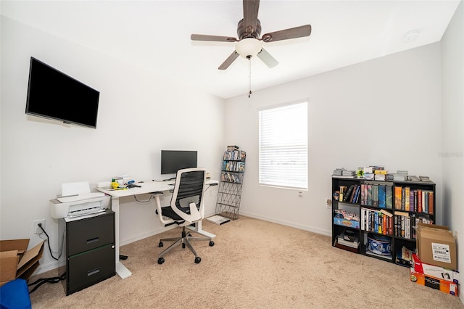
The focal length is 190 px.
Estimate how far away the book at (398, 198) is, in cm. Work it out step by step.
Edges: (398, 186), (398, 209)
Real size ≈ 27.1 cm
Apparent size = 209 - 186 = 23 px
Depth = focal length × real size / apparent size = 190 × 27.1 / 23 = 223.9 cm
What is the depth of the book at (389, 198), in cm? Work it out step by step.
Edges: (389, 185), (389, 208)
Real size ≈ 28.2 cm
Apparent size = 208 - 185 = 23 px
Depth = focal length × real size / apparent size = 190 × 28.2 / 23 = 233.0 cm
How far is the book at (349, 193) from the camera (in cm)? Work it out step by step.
Edges: (350, 185), (346, 201)
Real size ≈ 22.8 cm
Apparent size = √((350 - 346)² + (201 - 185)²) = 16 px
Depth = focal length × real size / apparent size = 190 × 22.8 / 16 = 270.8 cm
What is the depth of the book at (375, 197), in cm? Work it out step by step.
Edges: (375, 185), (375, 206)
Real size ≈ 27.0 cm
Apparent size = 206 - 185 = 21 px
Depth = focal length × real size / apparent size = 190 × 27.0 / 21 = 244.3 cm
